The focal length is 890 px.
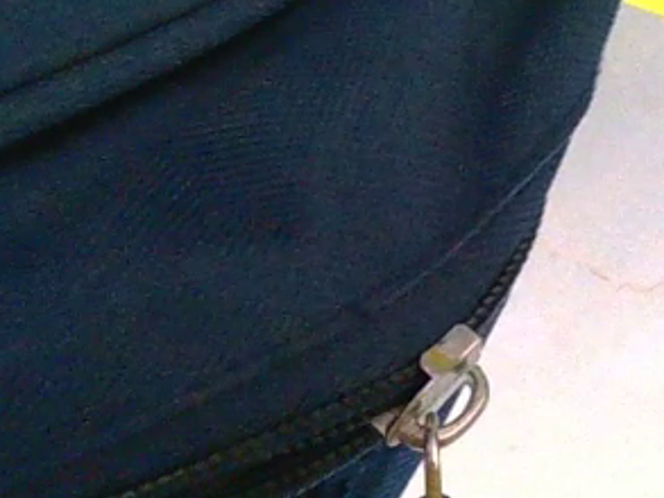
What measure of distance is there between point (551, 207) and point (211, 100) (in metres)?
0.106

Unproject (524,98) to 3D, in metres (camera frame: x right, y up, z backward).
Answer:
(0.025, 0.020, -0.113)

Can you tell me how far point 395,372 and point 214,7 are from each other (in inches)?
1.97

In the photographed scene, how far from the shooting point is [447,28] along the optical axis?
4.36 inches

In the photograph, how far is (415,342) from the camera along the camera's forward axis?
116 millimetres

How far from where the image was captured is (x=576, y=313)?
0.635 feet

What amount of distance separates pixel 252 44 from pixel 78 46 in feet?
0.067

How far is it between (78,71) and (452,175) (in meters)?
0.046

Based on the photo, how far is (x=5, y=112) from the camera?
9.8 cm

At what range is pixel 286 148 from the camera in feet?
0.354

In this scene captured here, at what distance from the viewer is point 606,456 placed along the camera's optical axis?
0.639ft

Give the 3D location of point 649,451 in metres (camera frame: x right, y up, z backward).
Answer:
(0.073, -0.047, -0.200)

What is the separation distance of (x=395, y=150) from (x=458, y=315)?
24 mm

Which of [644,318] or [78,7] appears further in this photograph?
[644,318]

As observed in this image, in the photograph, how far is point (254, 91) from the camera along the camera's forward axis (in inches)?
4.27

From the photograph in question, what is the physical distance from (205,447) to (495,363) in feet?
0.307

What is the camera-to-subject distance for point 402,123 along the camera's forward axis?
4.36 inches

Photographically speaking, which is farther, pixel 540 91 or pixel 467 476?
pixel 467 476

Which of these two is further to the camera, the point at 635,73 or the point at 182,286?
the point at 635,73

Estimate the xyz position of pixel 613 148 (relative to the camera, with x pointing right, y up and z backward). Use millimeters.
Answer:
(65, 23, -201)

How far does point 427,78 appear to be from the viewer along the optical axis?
111 millimetres
